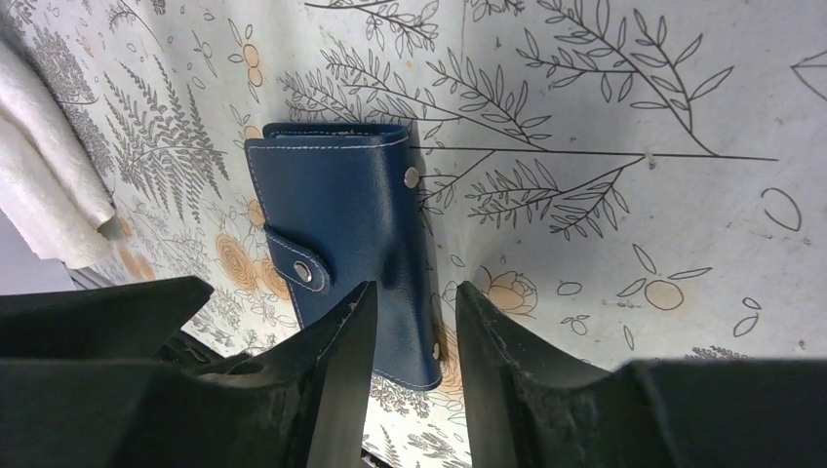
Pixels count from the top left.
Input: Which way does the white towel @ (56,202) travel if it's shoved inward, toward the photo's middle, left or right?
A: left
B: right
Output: B: right
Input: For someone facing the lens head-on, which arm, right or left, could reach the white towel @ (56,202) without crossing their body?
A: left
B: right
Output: B: right
